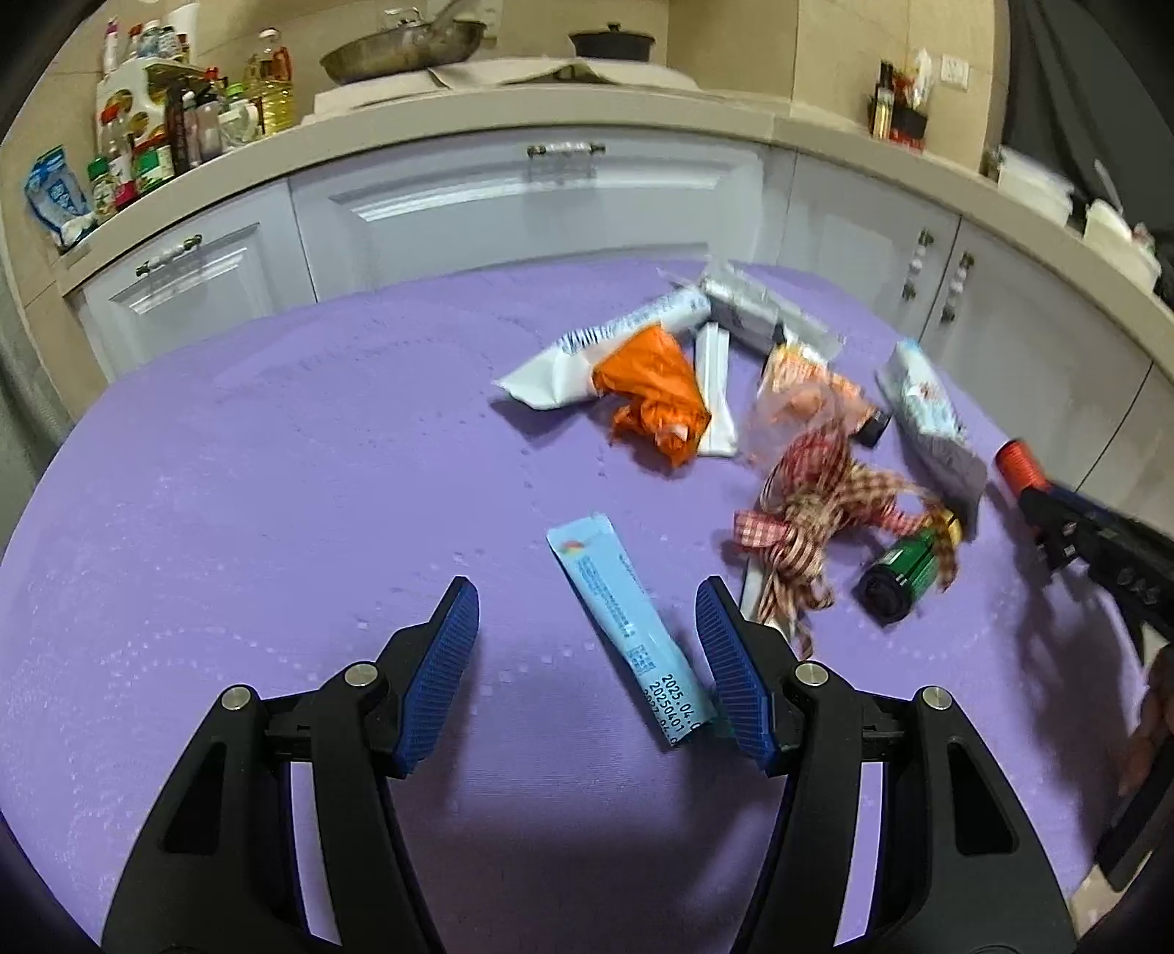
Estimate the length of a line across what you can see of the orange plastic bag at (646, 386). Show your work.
Real span ≈ 5.6 cm
Opposite edges: (628, 341), (679, 465)
Apparent span = √((679 - 628)² + (465 - 341)²) = 134 px
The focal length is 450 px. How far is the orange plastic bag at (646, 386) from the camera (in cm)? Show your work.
Distance = focal length · real span / apparent span = 450 · 5.6 / 134 = 18.8 cm
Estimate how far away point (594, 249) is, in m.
0.689
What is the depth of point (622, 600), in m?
0.135
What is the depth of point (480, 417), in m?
0.211
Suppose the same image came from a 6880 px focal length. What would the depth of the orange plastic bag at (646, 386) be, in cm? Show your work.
Distance = focal length · real span / apparent span = 6880 · 5.6 / 134 = 287.5 cm
